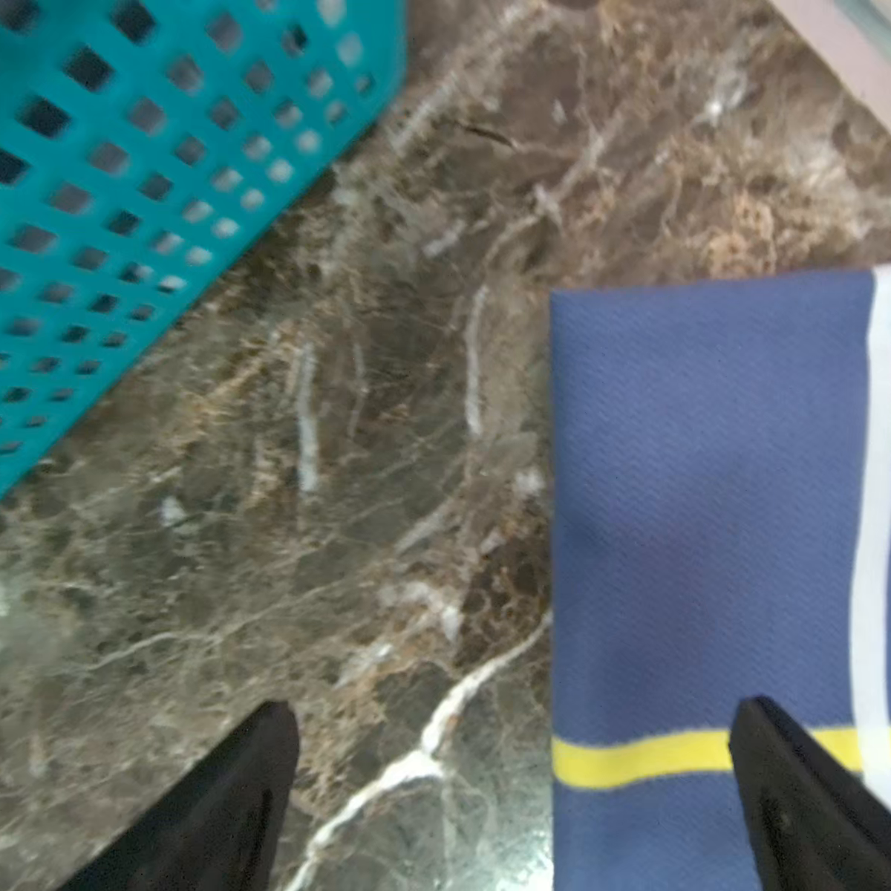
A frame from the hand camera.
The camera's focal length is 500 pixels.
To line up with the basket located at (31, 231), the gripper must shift left.
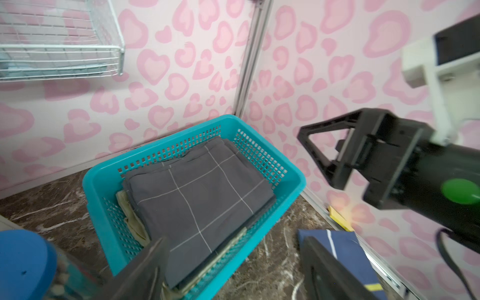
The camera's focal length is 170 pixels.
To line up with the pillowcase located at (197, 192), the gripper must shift left.
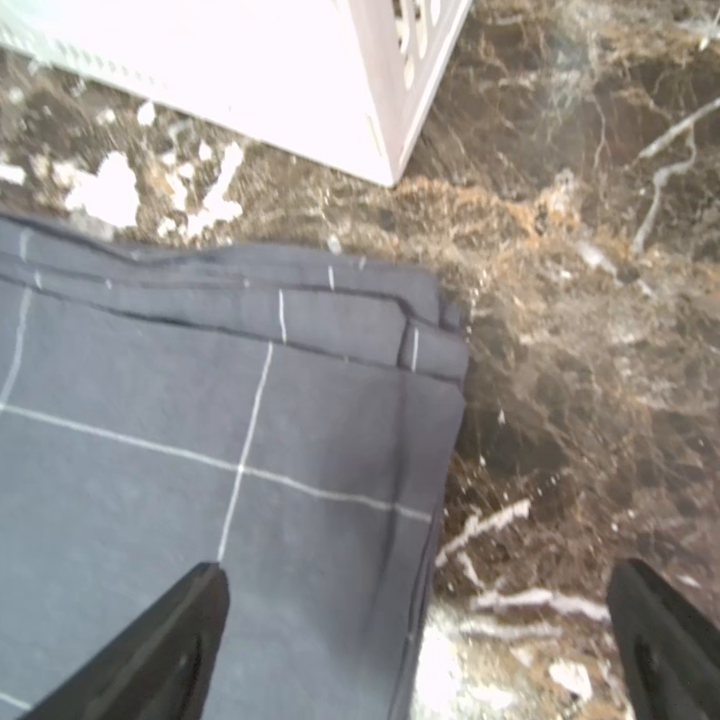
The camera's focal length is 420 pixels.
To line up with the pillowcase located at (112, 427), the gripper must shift left.
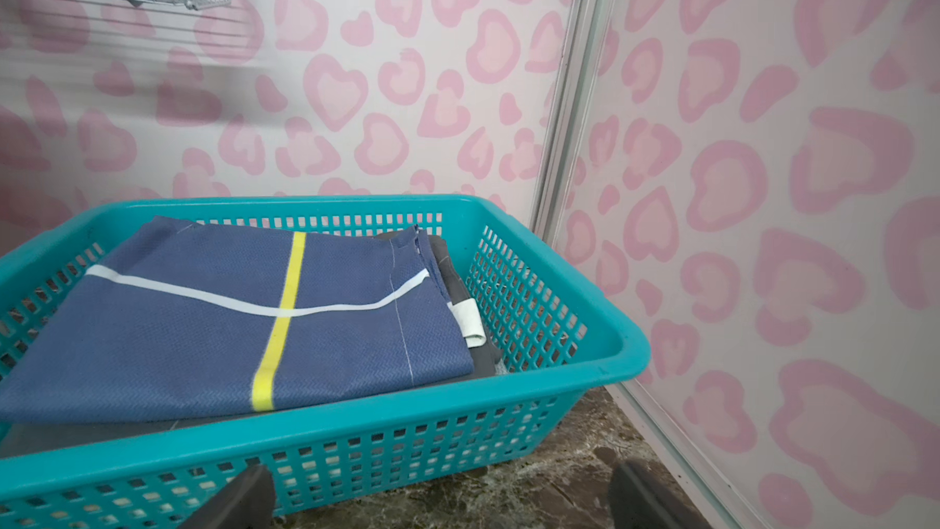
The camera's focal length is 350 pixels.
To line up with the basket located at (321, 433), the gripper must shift left.
